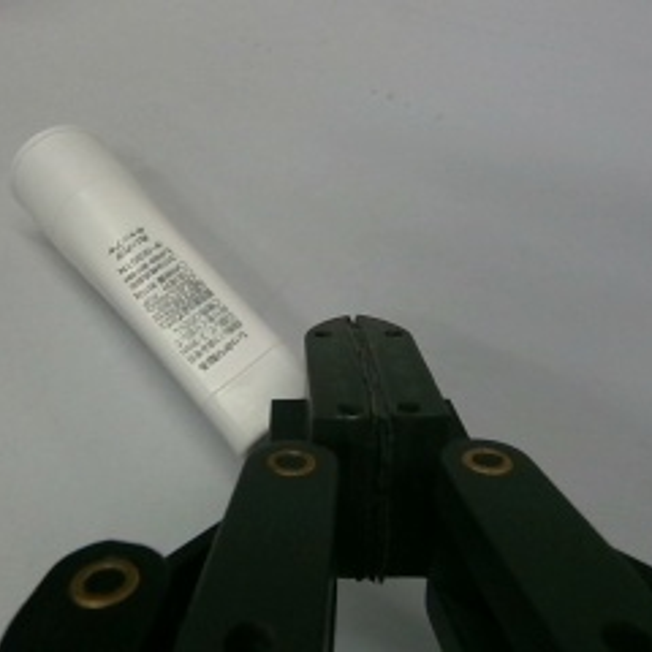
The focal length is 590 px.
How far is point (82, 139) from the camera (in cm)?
12.8
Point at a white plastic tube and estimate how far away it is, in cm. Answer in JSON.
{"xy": [234, 368], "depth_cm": 10.2}
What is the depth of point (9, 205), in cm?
15.7
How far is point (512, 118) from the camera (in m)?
0.16
